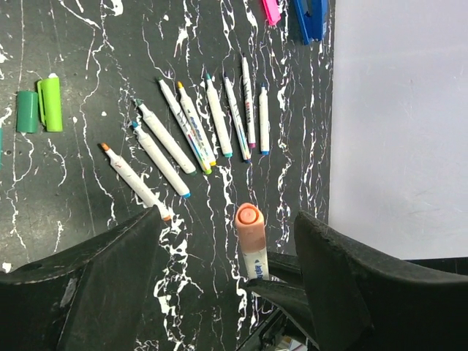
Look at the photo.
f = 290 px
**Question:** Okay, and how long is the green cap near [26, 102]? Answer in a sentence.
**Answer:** Based on the photo, the length of the green cap near [26, 102] is estimated at 3.0 centimetres.

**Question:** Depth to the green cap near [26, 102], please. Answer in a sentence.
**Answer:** The z-distance from the camera to the green cap near [26, 102] is 20.8 centimetres.

